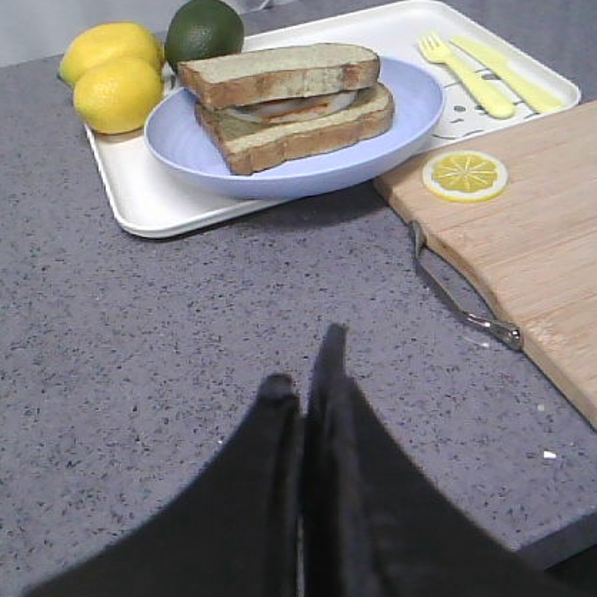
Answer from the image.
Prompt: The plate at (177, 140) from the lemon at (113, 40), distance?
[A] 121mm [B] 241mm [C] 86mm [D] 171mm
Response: A

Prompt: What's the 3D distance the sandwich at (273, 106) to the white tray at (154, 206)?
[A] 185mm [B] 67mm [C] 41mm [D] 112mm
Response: D

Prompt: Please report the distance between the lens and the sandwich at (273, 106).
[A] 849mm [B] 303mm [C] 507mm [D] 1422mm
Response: C

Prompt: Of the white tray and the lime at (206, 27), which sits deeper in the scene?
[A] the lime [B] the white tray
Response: A

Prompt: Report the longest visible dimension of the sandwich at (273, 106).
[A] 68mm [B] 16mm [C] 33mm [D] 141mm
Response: D

